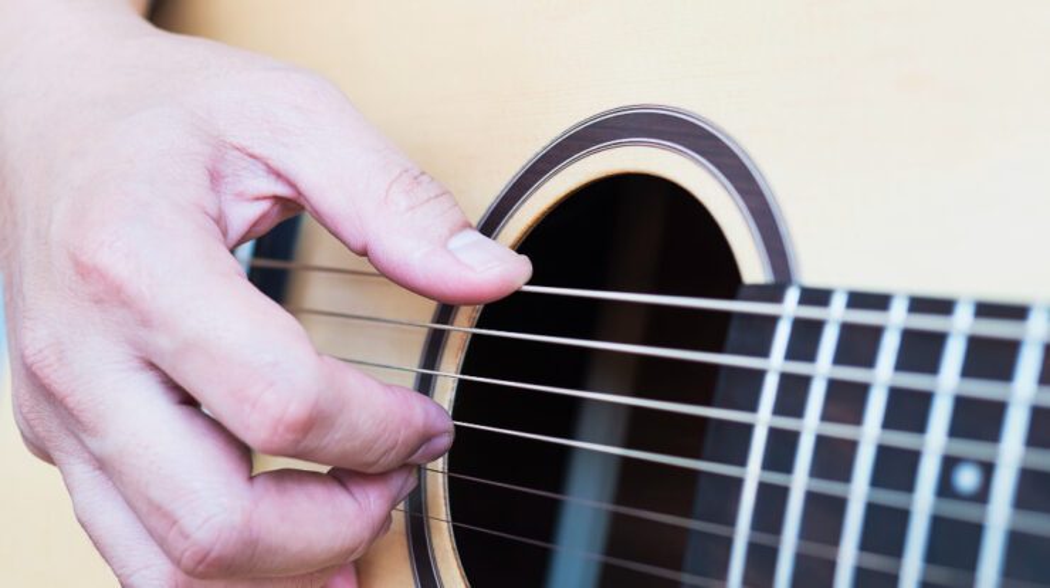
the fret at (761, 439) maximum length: 5 cm
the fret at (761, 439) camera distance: 26 cm
